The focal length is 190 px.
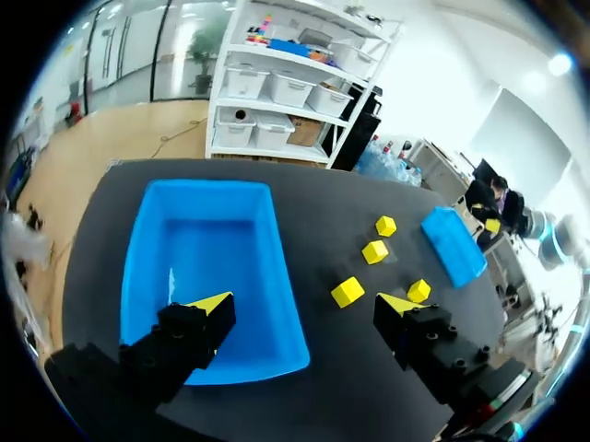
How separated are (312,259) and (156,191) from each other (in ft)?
0.815

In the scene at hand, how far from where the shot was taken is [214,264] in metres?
0.234

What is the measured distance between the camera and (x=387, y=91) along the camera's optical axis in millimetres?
1699

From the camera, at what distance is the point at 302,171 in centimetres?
43.5

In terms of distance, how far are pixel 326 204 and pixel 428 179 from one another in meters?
3.130

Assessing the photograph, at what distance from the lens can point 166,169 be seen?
0.976 feet

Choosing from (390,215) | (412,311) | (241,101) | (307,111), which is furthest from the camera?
(307,111)

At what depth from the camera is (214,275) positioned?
0.738ft

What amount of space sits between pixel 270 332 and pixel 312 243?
0.158 metres

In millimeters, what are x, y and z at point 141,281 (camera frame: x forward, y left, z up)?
(148, 175, -61)

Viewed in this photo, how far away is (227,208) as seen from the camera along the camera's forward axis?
0.867 feet

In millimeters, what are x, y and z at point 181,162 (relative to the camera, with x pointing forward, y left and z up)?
(322, 249, 127)

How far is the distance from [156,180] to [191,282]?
21.6 cm

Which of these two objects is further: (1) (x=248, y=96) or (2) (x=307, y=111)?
(2) (x=307, y=111)

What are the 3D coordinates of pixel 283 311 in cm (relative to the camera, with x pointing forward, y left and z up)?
(17.4, 2.0, -8.4)

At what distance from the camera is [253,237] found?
0.928 feet

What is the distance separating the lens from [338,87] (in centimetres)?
153.5

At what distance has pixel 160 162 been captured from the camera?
302mm

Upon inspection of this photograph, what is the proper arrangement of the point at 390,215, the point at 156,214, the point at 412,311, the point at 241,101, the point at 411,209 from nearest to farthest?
the point at 412,311
the point at 156,214
the point at 390,215
the point at 411,209
the point at 241,101

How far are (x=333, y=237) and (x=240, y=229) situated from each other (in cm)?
16.0

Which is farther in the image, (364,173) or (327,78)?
(364,173)

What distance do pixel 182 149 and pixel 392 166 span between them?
74.61 inches

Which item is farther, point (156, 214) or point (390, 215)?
point (390, 215)
